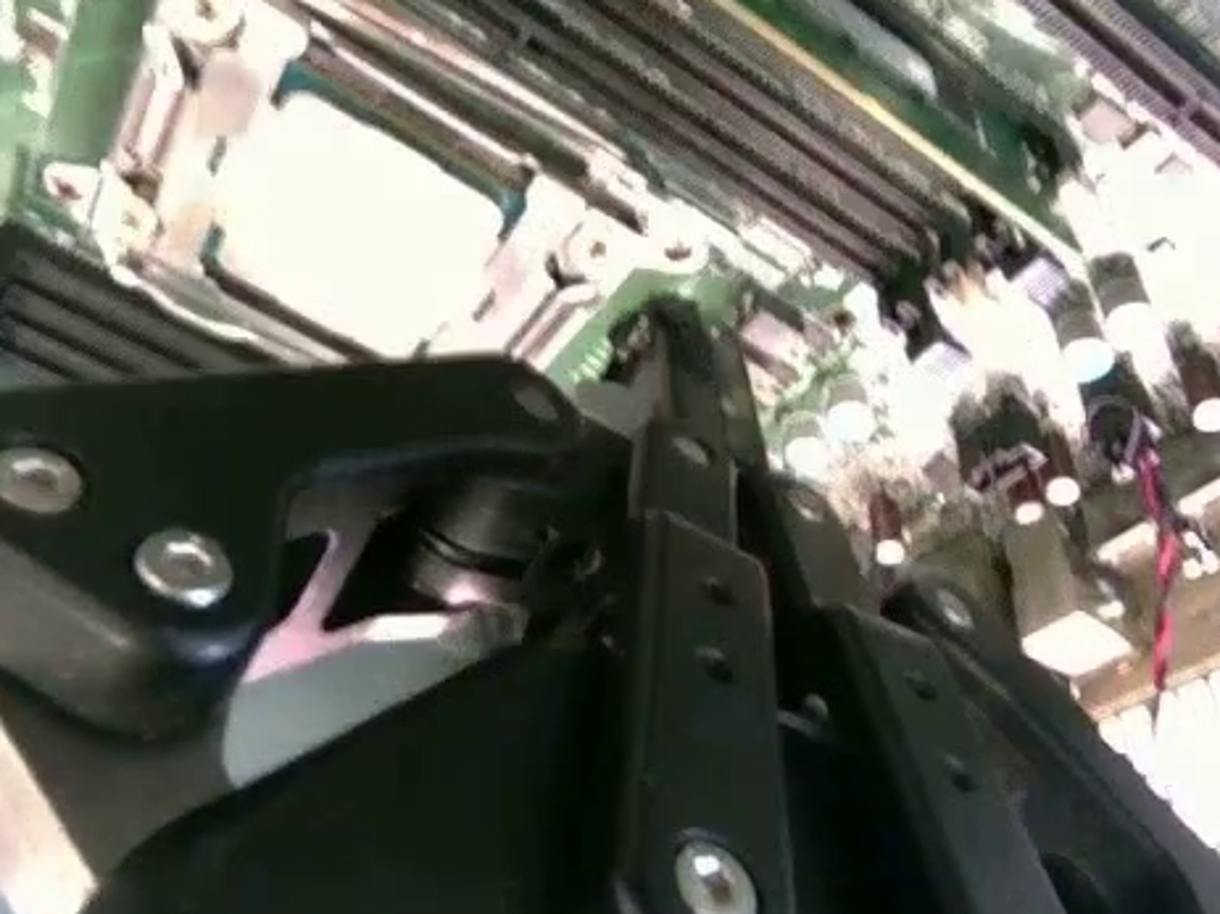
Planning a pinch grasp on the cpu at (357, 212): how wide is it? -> About 0.047 m.
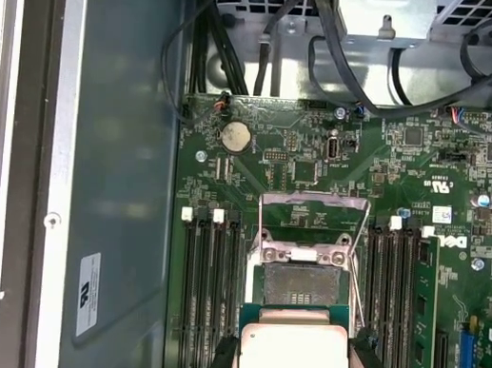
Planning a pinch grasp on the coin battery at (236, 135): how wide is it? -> About 0.020 m.
